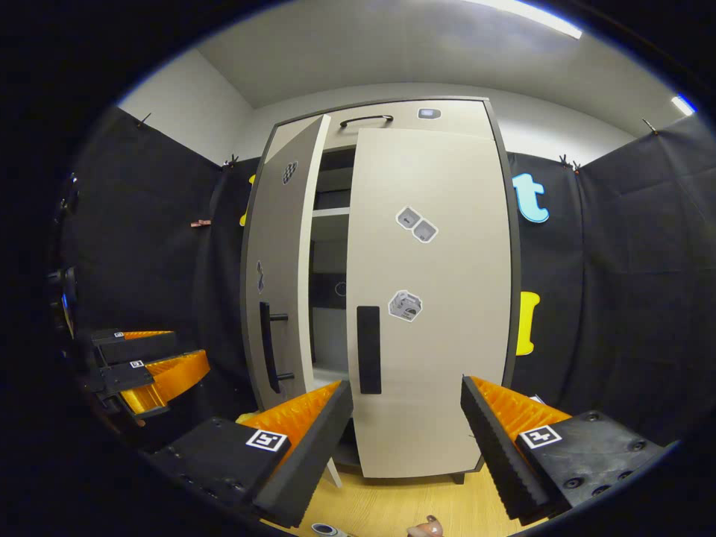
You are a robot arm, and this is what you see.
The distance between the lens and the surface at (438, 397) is 29 cm.
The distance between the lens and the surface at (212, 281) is 82 cm.
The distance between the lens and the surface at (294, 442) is 7 cm.
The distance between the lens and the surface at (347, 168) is 56 cm.
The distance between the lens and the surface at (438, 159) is 32 cm.
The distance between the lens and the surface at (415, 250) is 31 cm.
